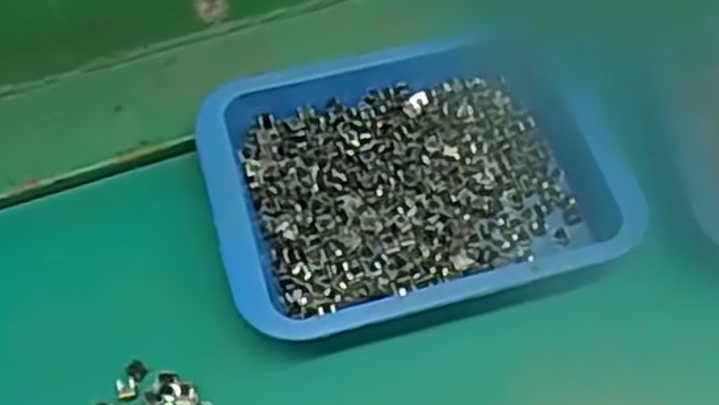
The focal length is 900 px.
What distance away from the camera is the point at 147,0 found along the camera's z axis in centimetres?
43.1

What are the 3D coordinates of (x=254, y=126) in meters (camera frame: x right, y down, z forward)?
(-0.044, -0.031, 0.375)

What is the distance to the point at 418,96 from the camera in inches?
15.16

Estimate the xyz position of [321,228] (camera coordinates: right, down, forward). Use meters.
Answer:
(-0.015, 0.010, 0.349)

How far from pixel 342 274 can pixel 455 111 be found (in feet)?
0.293

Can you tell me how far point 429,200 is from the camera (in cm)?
35.4

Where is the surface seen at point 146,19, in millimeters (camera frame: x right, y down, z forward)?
(-100, -86, 424)

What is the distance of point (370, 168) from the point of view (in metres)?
0.360

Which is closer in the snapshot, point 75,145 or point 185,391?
point 185,391

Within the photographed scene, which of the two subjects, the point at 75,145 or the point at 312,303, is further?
the point at 75,145

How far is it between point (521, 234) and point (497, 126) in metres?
0.052

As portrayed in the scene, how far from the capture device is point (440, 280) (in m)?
0.339

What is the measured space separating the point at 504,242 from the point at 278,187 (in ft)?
0.300

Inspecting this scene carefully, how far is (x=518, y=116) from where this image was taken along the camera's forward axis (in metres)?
0.380

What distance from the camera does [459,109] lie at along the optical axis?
380 mm

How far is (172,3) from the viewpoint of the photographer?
429 mm

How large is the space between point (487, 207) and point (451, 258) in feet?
0.092

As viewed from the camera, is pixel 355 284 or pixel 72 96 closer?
pixel 355 284

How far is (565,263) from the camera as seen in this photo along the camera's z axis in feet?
1.076

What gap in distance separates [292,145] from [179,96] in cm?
5.7
